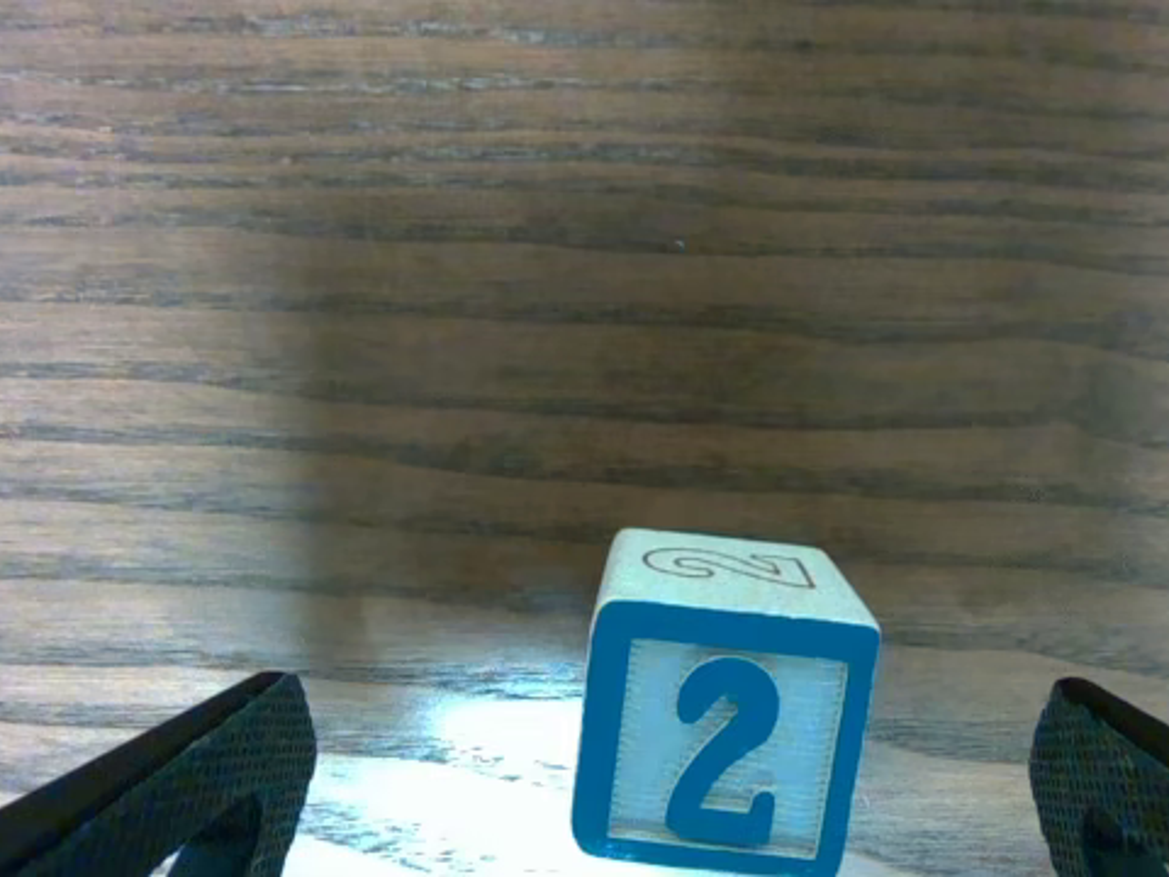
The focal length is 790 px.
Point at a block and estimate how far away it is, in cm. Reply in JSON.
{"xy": [734, 632], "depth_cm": 8.0}
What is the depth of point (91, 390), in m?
0.106
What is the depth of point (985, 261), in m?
0.107
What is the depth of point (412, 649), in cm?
11.1
